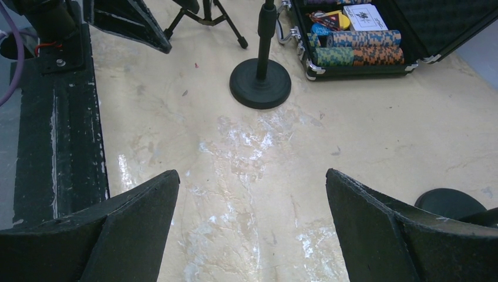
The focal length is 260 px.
**Is the fingertip distance to the stand @ 260,79 shorter than 53cm?
a: Yes
b: No**
a

